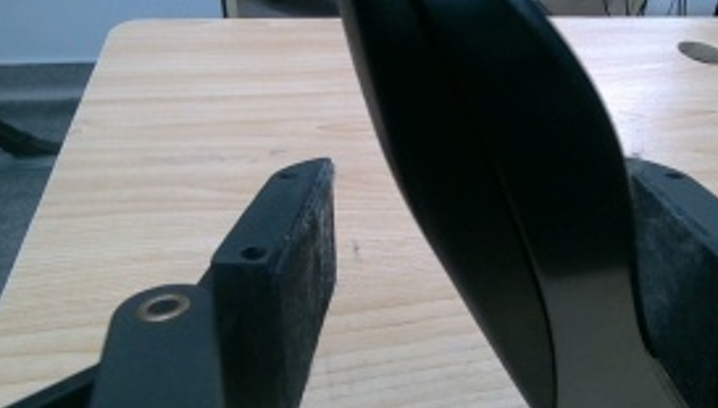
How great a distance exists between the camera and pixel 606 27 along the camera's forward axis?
558 mm

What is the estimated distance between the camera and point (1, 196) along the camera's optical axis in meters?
1.212

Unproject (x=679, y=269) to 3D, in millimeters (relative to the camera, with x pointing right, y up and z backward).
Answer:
(46, -10, -79)

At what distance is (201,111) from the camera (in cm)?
40.7

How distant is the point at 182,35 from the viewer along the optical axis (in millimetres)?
493

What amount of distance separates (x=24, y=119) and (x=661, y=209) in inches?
60.36

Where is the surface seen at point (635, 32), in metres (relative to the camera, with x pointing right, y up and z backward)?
(0.286, 0.177, -0.555)

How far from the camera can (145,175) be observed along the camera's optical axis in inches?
13.98

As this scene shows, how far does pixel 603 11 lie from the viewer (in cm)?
161.1

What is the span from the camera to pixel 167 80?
436 mm

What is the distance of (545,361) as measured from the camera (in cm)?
7.8

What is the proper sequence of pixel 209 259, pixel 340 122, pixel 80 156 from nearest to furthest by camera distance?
1. pixel 209 259
2. pixel 80 156
3. pixel 340 122

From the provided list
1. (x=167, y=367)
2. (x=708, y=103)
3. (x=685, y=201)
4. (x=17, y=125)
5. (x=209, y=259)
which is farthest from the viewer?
(x=17, y=125)

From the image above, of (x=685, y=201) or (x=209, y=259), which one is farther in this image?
(x=209, y=259)

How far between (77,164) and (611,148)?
0.356 meters

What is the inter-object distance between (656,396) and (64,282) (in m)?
0.282

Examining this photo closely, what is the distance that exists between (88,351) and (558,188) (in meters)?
0.253

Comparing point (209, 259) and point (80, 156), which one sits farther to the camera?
point (80, 156)

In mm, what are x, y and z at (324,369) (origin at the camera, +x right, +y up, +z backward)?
(-14, -73, -260)

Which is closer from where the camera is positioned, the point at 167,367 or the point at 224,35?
the point at 167,367

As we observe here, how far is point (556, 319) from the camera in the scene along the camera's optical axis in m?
0.073

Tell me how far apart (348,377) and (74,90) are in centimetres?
143.4

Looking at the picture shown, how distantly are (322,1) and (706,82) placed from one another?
1.678 m
